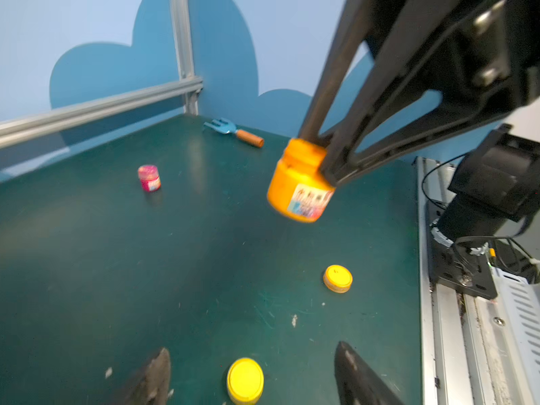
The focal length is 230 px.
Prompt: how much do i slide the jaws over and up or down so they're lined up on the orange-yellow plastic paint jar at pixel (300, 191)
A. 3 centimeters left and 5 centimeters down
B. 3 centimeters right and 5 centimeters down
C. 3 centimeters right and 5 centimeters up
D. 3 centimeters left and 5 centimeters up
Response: C

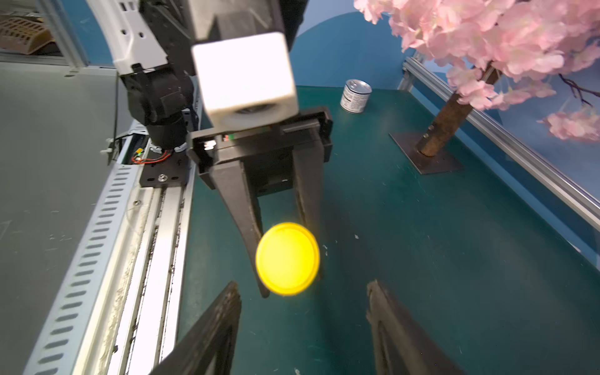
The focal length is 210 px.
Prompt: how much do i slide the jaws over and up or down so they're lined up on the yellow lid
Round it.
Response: 1 centimeter left and 1 centimeter up

